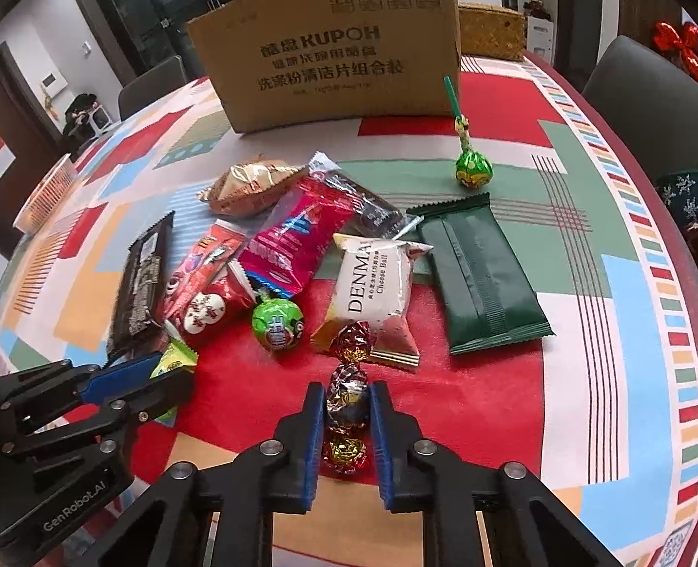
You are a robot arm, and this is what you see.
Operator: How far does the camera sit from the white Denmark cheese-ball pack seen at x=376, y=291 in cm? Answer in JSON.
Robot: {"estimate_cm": 12.6}
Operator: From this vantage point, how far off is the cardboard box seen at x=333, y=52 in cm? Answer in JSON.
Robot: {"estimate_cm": 19.7}
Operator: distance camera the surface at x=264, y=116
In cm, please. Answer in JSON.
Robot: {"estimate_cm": 26.6}
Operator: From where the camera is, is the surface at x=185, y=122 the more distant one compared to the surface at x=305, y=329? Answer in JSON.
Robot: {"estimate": true}
